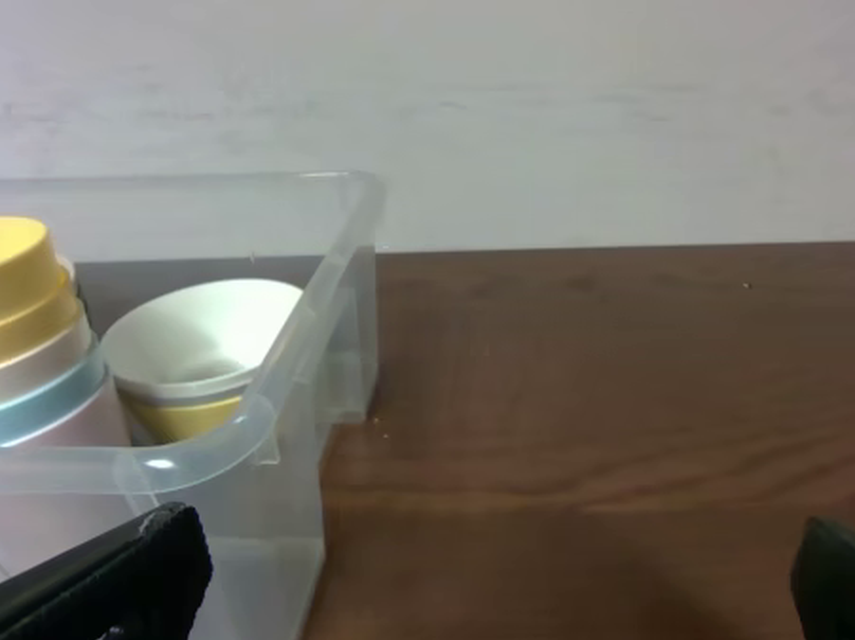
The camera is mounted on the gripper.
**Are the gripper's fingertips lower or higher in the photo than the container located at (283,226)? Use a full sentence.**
In the photo, the gripper's fingertips appear lower than the container located at (283,226).

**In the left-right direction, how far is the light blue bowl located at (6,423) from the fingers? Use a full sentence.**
The off-center distance of the light blue bowl from the gripper centerline is 7.2 inches to the left.

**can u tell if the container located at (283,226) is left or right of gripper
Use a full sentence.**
To line up with the container located at (283,226), the gripper must shift left.

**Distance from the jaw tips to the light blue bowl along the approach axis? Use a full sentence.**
Looking down the gripper's axis, the fingertips are behind the light blue bowl by 4.8 inches.

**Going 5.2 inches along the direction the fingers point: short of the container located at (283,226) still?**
yes

